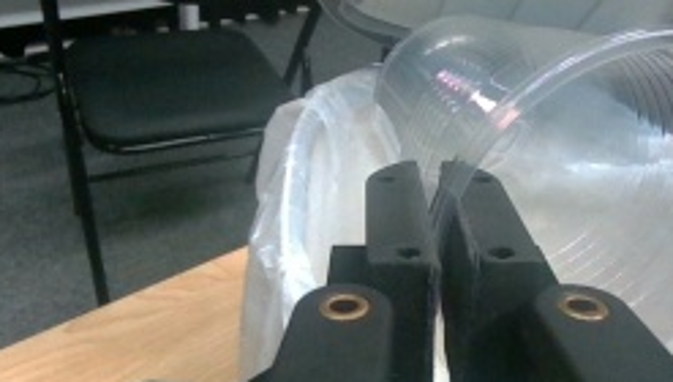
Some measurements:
distance from camera to pixel <262, 25>?
A: 12.75 metres
B: 4.16 metres
C: 2.38 metres
D: 7.29 metres
C
how far apart pixel <341, 126> and pixel <262, 25>
A: 2.23 metres
B: 3.20 metres
A
What distance separates pixel <23, 306> from the camera?
A: 0.58 metres
B: 1.21 metres
B
How far is pixel <222, 219> from pixel <189, 276>?
A: 0.49 metres
B: 0.99 metres
B
ok so pixel <222, 219> and pixel <189, 276>, which one is further away from the camera in this shot
A: pixel <222, 219>
B: pixel <189, 276>
A
Answer this for the image: pixel <341, 126> closer to the camera than pixel <314, 372>?
A: Yes
B: No
B
